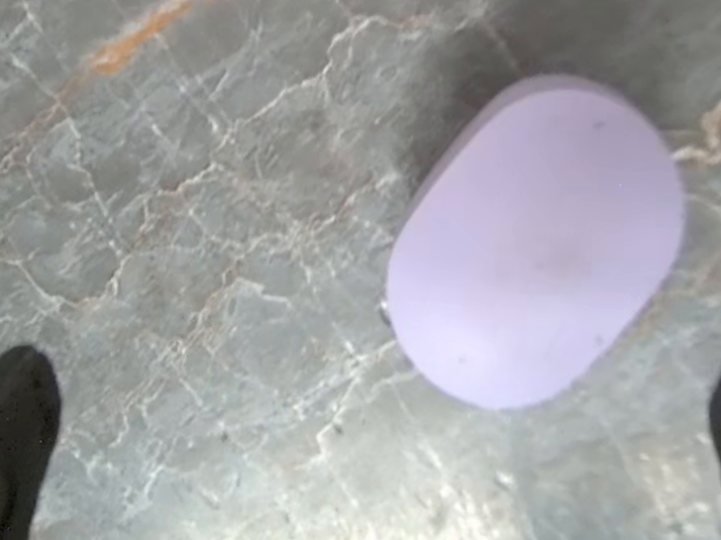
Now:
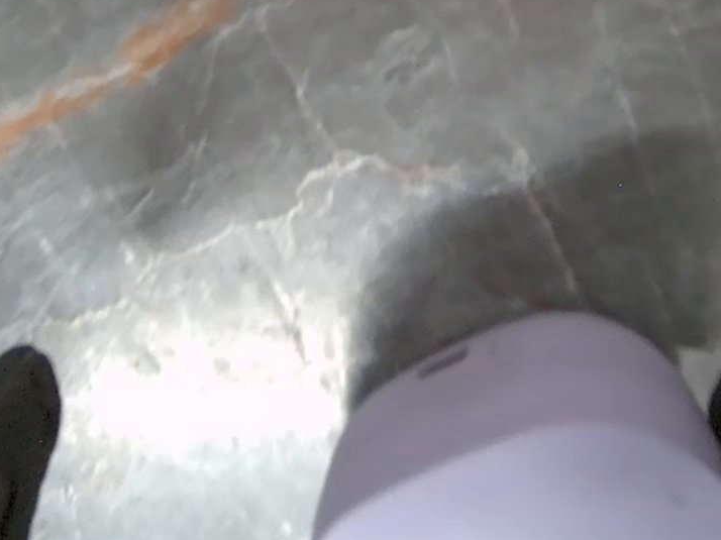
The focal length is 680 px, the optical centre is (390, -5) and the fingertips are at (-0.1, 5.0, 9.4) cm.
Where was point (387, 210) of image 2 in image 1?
[391, 55]
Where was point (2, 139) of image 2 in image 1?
[124, 52]
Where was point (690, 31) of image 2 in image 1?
out of view
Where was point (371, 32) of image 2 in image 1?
out of view
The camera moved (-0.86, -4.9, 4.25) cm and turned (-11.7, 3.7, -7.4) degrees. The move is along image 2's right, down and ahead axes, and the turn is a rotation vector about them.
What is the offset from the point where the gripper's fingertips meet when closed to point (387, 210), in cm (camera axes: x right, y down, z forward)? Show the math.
Match in image 1: (391, 55)
Lens distortion: small
Corrected for the turn = (391, 55) rotated by (11.7, -3.7, 7.4) degrees = (348, -87)
Shift in y = -87 - 210 = -297 px
Pixels from centre = -87 - (-5) = -82 px
Depth = (focal length * move down - pixels from centre * move ahead) / shift = (680 * (-4.9) - (-82) * 4.25) / (-297) = (-3332 - (-348.5)) / (-297) = -2983.5 / (-297) = 10.0 cm
Right of the camera: about 0.0 cm
Down from the camera: about 3.0 cm
From the fingertips = (right, down, depth) - fingertips = (0.0, 3.0, 10.0) - (-0.1, 5.0, 9.4) = (0.1, -2.0, 0.6) cm
If I closed now, would that point be between the fingertips? maybe
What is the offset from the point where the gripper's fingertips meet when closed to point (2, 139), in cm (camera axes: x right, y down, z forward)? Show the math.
Match in image 1: (124, 52)
Lens distortion: small
Corrected for the turn = (124, 52) rotated by (11.7, -3.7, 7.4) degrees = (73, -127)
Shift in y = -127 - 139 = -266 px
Pixels from centre = -127 - (-5) = -122 px
Depth = (focal length * move down - pixels from centre * move ahead) / shift = (680 * (-4.9) - (-122) * 4.25) / (-266) = (-3332 - (-518.5)) / (-266) = -2813.5 / (-266) = 10.6 cm
Right of the camera: about -6.0 cm
Down from the camera: about 2.1 cm
From the fingertips = (right, down, depth) - fingertips = (-6.0, 2.1, 10.6) - (-0.1, 5.0, 9.4) = (-5.9, -2.9, 1.2) cm
If I closed now, would that point be between the fingertips? no
